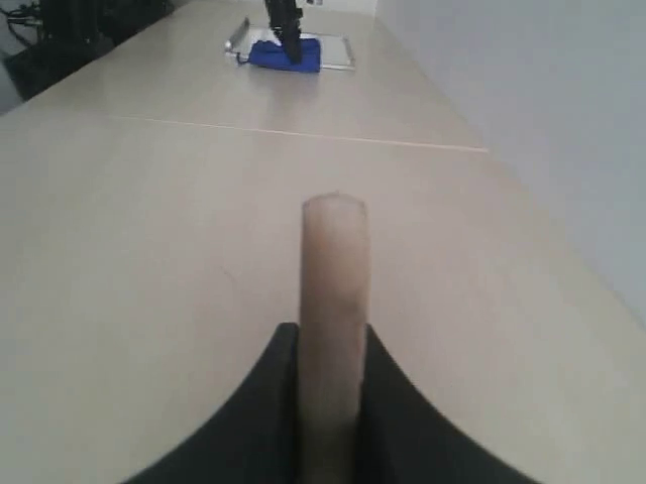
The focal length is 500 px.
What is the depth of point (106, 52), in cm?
104.0
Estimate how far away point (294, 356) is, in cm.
9.8
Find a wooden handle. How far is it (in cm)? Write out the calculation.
Location: (335, 264)
Opposite edges: (299, 338), (365, 340)
Size in the image = sqrt((365 - 299)^2 + (340 - 338)^2) = 66 px
Physical size ≈ 1.1 cm
Distance = focal length * physical size / size in the image = 500 * 1.1 / 66 = 8.3 cm
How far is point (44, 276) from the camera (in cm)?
40.1
